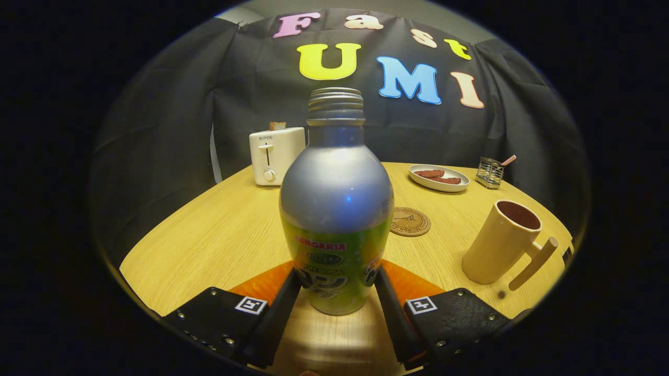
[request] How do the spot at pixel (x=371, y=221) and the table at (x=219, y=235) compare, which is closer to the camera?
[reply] the spot at pixel (x=371, y=221)
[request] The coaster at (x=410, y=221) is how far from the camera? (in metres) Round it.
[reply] roughly 0.27 metres
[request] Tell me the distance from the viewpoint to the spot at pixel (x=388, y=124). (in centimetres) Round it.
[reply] roughly 66 centimetres
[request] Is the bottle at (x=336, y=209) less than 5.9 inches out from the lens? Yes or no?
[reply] yes
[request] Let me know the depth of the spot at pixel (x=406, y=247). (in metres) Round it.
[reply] roughly 0.22 metres
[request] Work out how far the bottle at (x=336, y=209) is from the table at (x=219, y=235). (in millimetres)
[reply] roughly 270 millimetres
